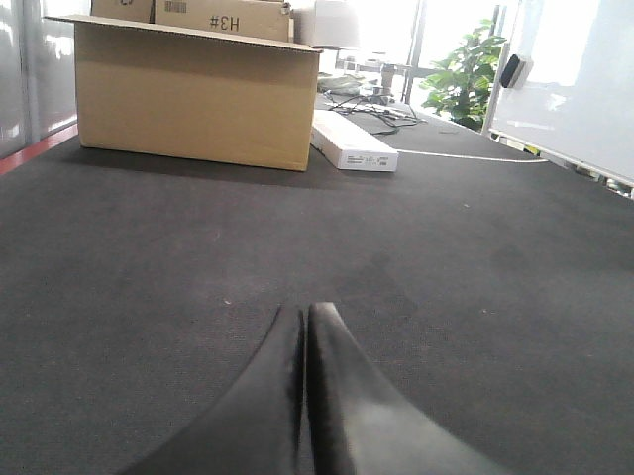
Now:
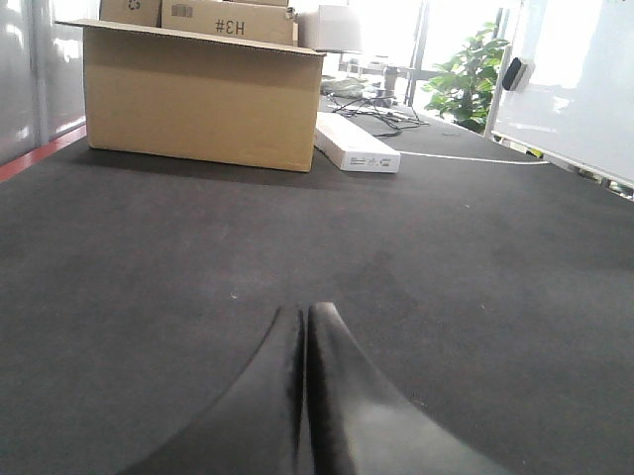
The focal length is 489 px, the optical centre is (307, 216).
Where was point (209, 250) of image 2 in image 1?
[202, 253]
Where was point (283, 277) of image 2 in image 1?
[279, 281]
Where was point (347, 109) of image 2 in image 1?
[343, 107]
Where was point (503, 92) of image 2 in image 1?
[501, 89]
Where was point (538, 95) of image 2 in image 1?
[536, 92]
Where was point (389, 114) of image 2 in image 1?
[386, 111]
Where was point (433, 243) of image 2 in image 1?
[432, 245]
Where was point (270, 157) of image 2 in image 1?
[266, 156]
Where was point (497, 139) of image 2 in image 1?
[494, 136]
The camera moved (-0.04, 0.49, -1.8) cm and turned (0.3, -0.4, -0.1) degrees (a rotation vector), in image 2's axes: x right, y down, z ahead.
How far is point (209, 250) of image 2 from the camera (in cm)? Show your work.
Match in image 1: (202, 253)
Lens distortion: small
Without the rotation = (202, 253) rotated by (-0.3, 0.4, 0.1) degrees = (205, 255)
Disparity in y = 255 - 250 = 5 px, too small to triangulate
Depth ~ 60.6 cm
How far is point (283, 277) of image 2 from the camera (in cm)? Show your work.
Match in image 1: (279, 281)
Lens distortion: small
Without the rotation = (279, 281) rotated by (-0.3, 0.4, 0.1) degrees = (282, 284)
Disparity in y = 284 - 277 = 7 px, too small to triangulate
Depth ~ 56.1 cm
